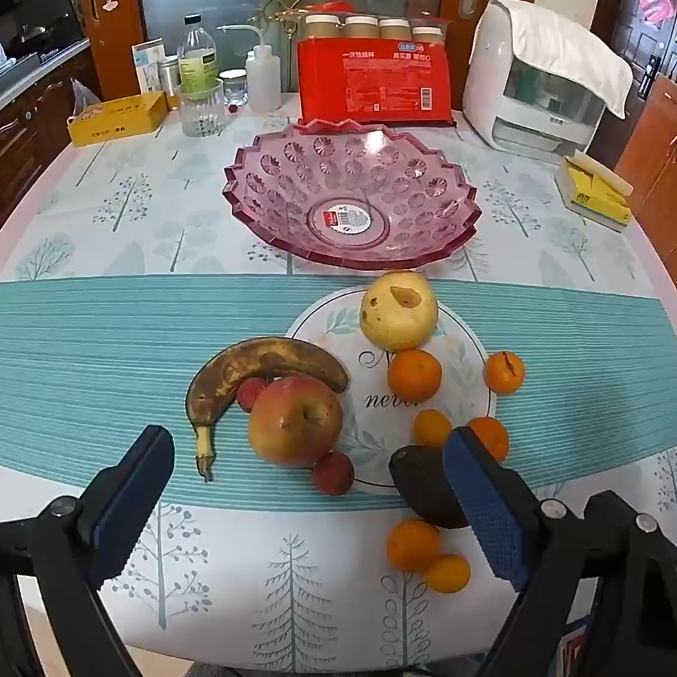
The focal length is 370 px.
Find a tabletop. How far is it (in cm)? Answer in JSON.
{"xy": [66, 315], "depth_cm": 34.7}
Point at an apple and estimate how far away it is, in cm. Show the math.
Pixel: (296, 421)
Edge pixels: (249, 419), (342, 423)
Span in the image = sqrt((342 - 249)**2 + (423 - 419)**2) = 93 px
Real span ~ 6.4 cm
Distance from the camera = focal length * real span / span in the image = 370 * 6.4 / 93 = 25.5 cm
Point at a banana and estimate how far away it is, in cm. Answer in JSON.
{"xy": [247, 372], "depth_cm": 29.2}
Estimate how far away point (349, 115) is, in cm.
52.3
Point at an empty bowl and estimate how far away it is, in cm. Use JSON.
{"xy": [352, 197], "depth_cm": 44.7}
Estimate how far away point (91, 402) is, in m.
0.297
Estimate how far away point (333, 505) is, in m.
0.260
